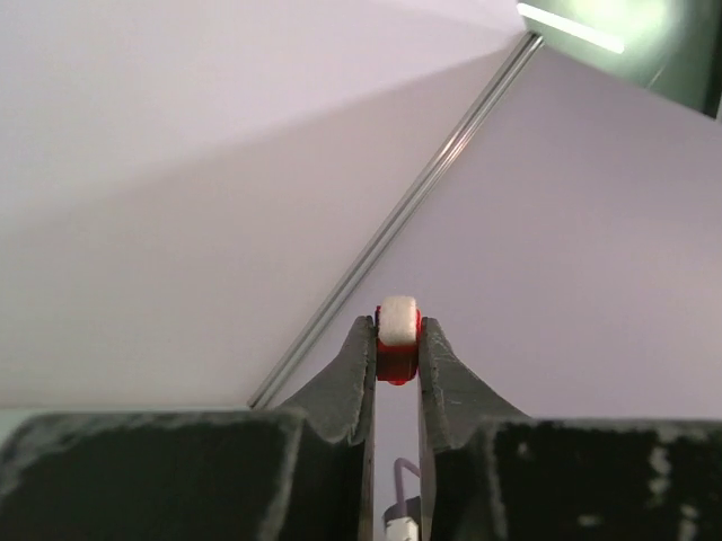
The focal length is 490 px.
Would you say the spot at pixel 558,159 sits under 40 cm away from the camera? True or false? False
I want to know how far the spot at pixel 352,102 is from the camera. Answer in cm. 73.1
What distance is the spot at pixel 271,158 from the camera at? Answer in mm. 698
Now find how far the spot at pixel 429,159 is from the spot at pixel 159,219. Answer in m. 0.513
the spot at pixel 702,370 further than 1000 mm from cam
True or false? False
